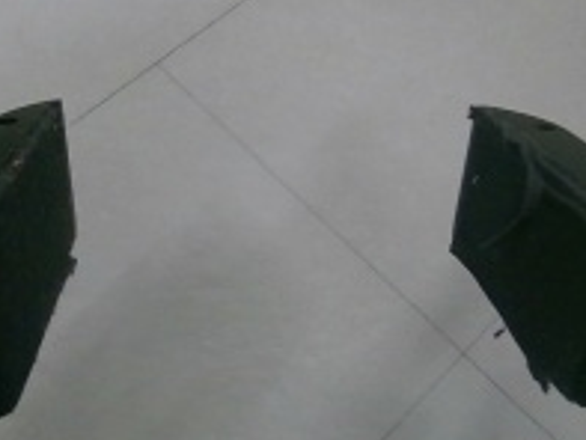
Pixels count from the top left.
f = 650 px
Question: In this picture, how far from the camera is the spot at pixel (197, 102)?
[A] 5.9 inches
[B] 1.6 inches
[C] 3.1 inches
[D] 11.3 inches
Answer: [A]

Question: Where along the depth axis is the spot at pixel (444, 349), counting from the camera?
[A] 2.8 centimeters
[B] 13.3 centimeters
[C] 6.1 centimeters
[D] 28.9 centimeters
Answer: [B]

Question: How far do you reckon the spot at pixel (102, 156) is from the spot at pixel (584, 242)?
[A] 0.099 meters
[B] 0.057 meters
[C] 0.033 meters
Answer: [A]

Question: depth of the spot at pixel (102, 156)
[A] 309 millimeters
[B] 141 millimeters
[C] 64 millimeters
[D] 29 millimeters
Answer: [B]

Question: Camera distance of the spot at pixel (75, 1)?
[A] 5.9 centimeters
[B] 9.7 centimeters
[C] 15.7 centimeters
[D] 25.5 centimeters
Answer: [C]

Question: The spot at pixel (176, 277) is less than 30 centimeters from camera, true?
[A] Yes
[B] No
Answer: [A]

